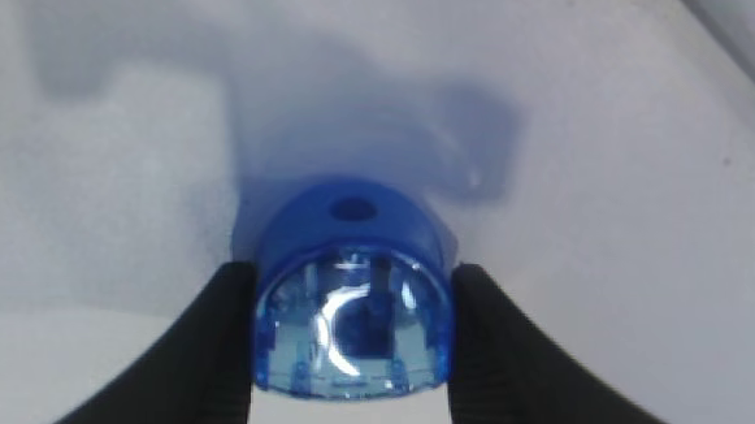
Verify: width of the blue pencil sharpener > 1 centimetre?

yes

